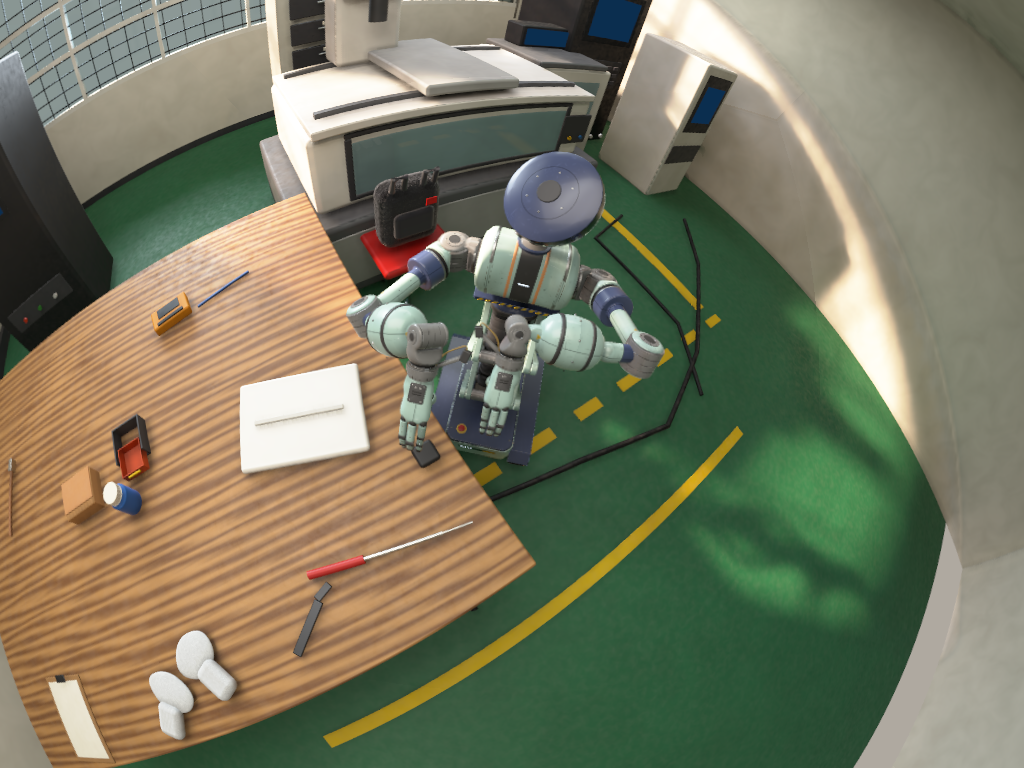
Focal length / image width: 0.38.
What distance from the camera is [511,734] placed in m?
1.306

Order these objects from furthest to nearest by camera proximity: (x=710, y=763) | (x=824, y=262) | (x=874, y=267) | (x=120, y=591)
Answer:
(x=824, y=262), (x=874, y=267), (x=710, y=763), (x=120, y=591)

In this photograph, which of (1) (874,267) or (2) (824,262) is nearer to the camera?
(1) (874,267)

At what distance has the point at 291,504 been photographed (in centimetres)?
96.4

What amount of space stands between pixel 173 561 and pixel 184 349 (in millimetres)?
761

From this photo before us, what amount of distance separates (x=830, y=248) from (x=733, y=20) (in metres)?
2.644

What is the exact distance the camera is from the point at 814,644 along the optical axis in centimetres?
166.7

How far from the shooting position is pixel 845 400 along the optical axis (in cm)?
277.4

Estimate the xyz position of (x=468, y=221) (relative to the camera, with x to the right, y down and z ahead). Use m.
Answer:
(-0.282, -1.054, 2.382)

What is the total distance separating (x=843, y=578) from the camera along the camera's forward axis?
1926 millimetres

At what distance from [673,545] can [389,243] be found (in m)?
2.198

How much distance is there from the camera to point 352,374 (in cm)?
116.4

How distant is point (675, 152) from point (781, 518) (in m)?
3.263

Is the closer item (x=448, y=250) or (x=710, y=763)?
(x=448, y=250)

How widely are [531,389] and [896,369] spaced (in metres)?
4.057

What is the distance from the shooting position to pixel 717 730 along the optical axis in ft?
4.508

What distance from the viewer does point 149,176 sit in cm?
257.9

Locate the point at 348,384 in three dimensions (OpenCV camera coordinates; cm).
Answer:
(-50.8, 0.2, 114.6)

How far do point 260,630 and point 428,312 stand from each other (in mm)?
1910

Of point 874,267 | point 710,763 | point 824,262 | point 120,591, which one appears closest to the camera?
point 120,591

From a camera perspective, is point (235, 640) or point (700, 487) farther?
point (700, 487)

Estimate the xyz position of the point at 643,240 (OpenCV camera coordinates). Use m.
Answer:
(1.134, -1.238, 3.095)

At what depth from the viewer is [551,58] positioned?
2394 mm
